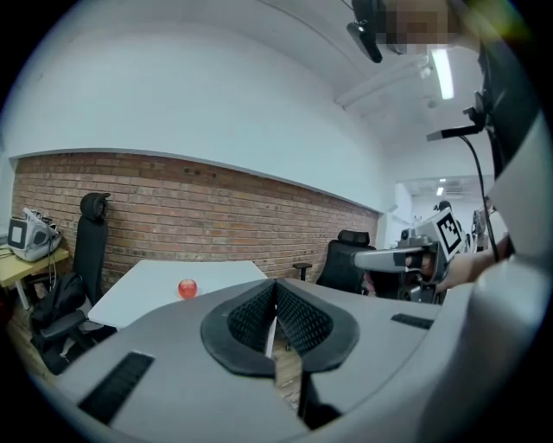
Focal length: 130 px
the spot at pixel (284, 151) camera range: 94.3 centimeters
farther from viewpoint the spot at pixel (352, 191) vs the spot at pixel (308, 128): the spot at pixel (352, 191)
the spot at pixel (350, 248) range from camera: 119.3 centimeters
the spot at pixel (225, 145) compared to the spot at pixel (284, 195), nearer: the spot at pixel (225, 145)
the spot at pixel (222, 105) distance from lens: 67.4 centimeters
